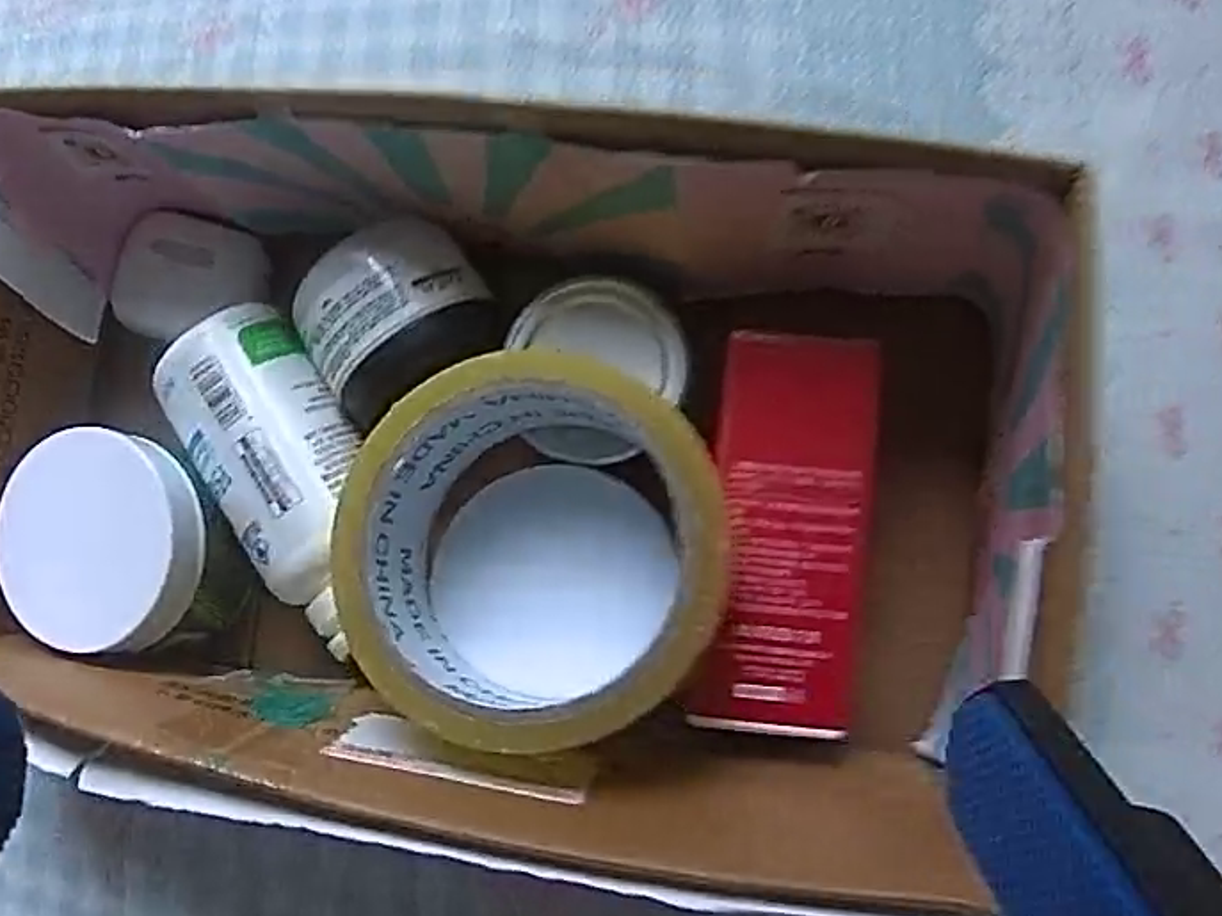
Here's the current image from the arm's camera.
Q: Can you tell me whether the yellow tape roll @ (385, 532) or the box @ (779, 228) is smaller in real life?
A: the yellow tape roll
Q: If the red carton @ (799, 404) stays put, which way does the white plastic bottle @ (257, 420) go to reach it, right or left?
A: right
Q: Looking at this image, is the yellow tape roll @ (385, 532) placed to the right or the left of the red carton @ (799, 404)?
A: left
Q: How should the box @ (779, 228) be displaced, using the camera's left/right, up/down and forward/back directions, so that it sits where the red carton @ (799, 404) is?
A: right: 0.6 cm; down: 4.6 cm; forward: 0.5 cm
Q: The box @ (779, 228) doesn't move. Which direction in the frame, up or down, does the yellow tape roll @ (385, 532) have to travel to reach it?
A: up
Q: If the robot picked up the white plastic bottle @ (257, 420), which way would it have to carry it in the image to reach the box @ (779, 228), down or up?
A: up
